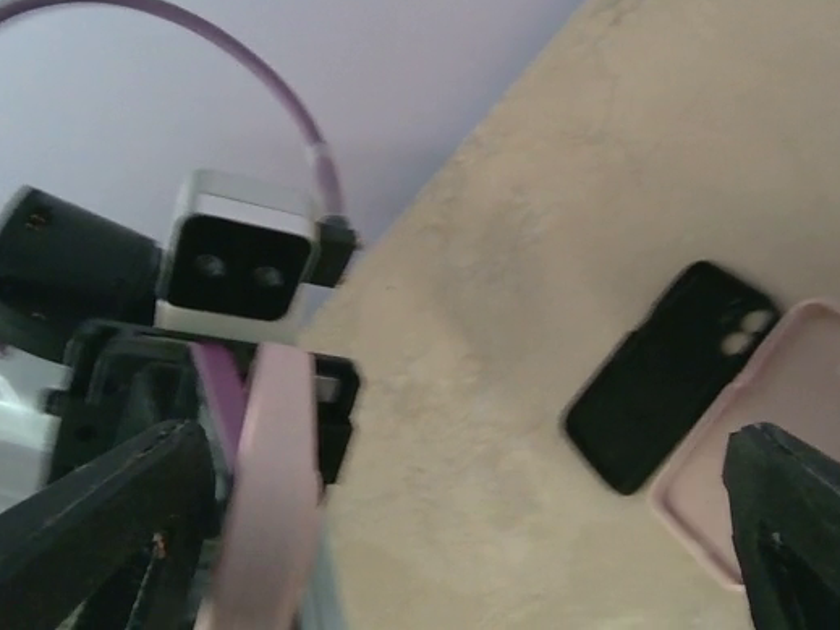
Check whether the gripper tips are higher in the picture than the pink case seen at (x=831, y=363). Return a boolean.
false

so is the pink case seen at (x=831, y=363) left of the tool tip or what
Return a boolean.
false

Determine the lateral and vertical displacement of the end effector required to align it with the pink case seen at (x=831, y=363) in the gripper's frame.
7.6 in to the right, 5.3 in down

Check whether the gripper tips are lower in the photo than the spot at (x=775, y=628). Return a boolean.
false

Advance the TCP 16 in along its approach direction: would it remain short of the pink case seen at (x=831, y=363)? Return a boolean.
false

